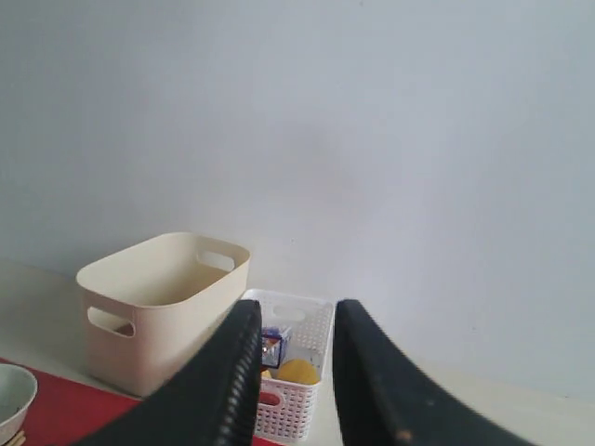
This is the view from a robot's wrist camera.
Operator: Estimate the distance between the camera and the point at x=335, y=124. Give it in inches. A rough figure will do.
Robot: Around 27 inches.
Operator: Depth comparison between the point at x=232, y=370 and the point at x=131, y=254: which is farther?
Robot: The point at x=131, y=254.
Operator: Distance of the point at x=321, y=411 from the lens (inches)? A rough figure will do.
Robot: Around 25 inches.
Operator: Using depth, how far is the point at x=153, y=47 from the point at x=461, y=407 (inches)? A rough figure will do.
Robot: Around 30 inches.
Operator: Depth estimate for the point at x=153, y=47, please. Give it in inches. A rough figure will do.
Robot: Around 29 inches.
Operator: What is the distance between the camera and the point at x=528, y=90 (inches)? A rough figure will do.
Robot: Around 23 inches.
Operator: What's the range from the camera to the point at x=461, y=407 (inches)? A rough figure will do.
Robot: Around 3 inches.
